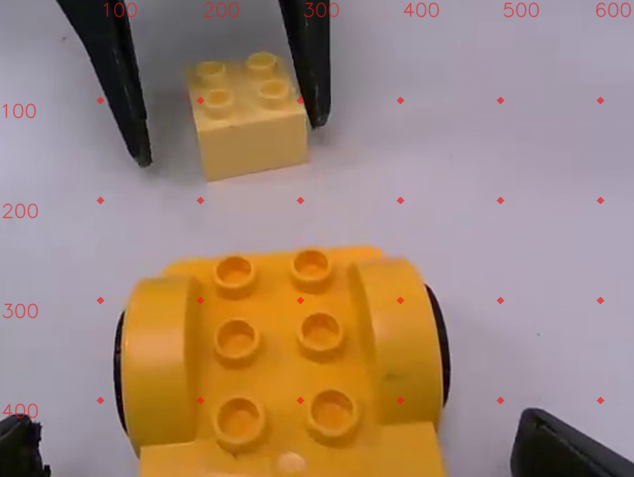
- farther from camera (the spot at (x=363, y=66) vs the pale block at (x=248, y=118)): The spot at (x=363, y=66)
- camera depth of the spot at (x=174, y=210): 15.7 centimeters
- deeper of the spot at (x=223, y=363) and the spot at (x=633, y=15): The spot at (x=633, y=15)
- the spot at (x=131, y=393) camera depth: 8.9 centimeters
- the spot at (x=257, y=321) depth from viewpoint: 10.7 centimeters
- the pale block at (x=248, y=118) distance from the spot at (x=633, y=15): 17.6 centimeters
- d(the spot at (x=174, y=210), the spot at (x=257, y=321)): 6.3 centimeters
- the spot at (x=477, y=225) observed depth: 15.3 centimeters
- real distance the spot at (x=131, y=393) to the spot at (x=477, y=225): 10.3 centimeters
